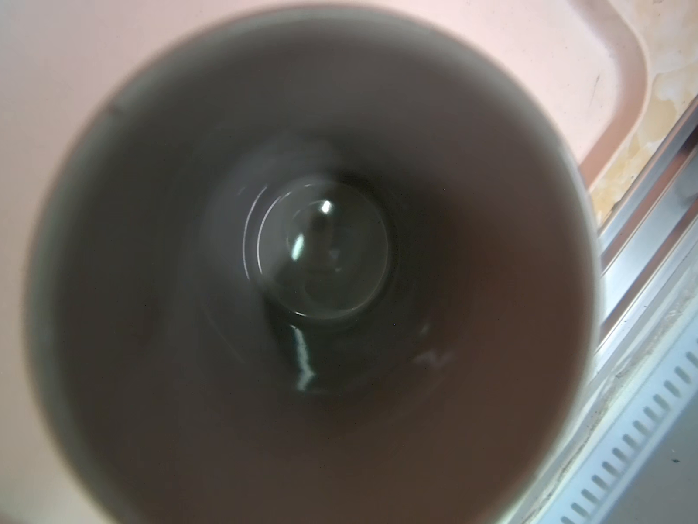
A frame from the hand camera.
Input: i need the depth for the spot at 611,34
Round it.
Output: 15 centimeters
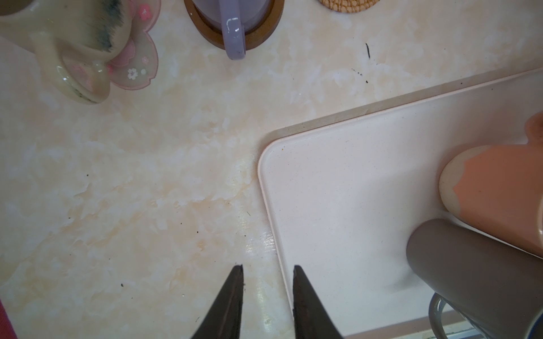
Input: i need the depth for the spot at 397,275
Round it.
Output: 25 centimeters
